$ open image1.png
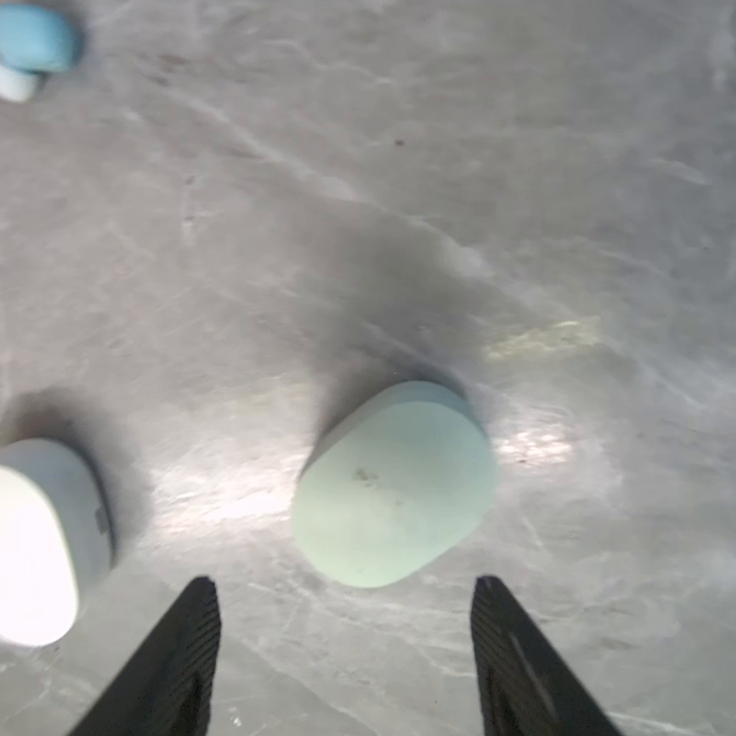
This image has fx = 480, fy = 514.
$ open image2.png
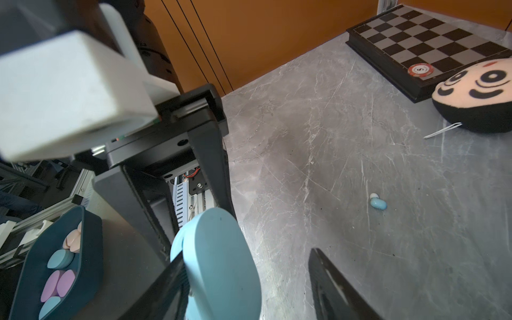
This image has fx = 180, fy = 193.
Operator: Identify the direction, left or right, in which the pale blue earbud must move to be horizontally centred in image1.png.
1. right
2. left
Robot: 1
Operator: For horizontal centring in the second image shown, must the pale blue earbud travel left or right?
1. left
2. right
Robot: 1
